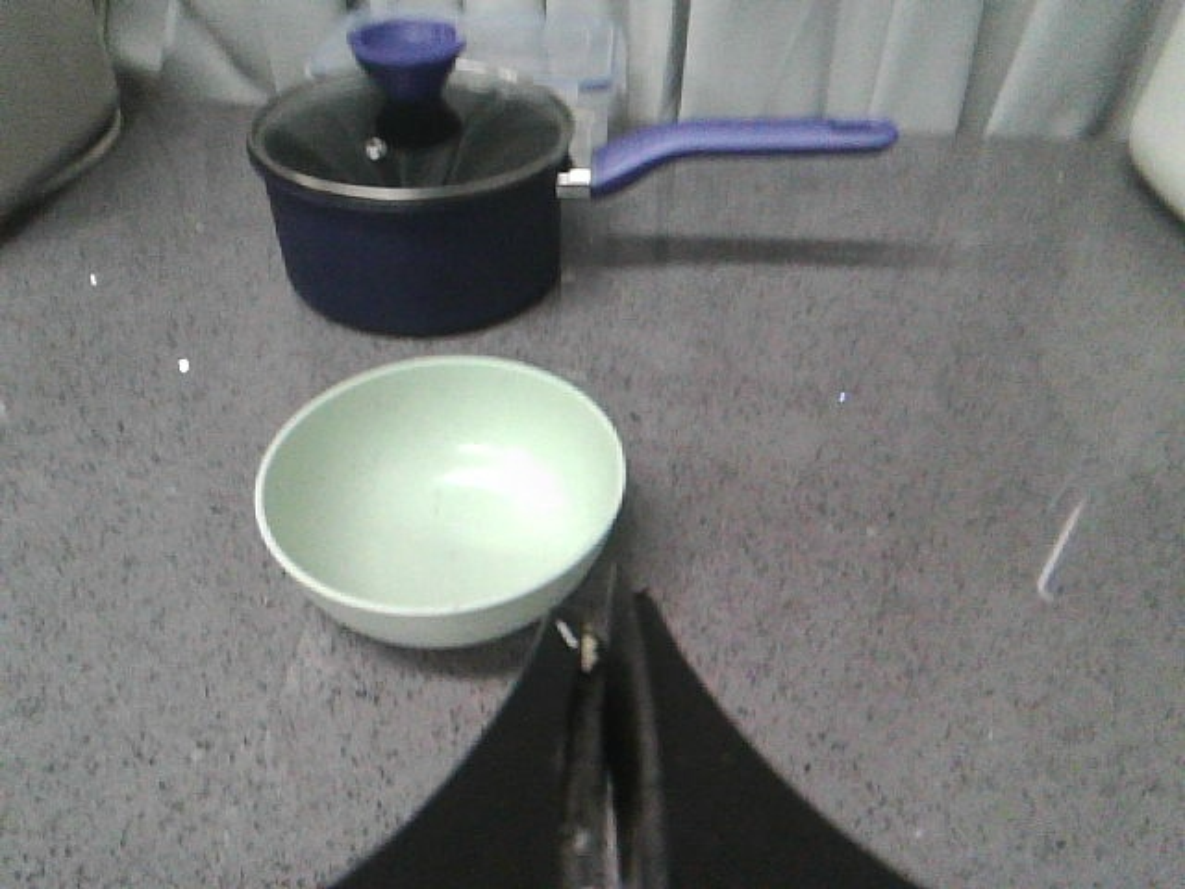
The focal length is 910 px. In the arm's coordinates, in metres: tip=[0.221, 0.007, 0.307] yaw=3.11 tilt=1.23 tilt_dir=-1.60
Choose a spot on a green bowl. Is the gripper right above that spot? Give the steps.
Green bowl: pixel (437, 499)
Where the gripper would land: below the picture
Offset right in the picture ≈ -0.075 m
Offset up in the picture ≈ 0.215 m
Picture right, in the arm's axes = (cos(yaw), sin(yaw)) = (cos(3.11), sin(3.11)) = (-1.000, 0.032)
Picture up, in the arm's axes = (-sin(yaw), cos(yaw)) = (-0.032, -1.000)
Move = offset right · picture right + offset up · picture up = -0.075 · (-1.000, 0.032) + 0.215 · (-0.032, -1.000) = (0.068, -0.217) m
New position = tip + move = (0.221, 0.007) + (0.068, -0.217) = (0.289, -0.210) m
Length of the move = √(0.068² + (-0.217)²) = 0.227 m
Lined up (within 0.02 m)? 0.227 ≥ 0.02, so no
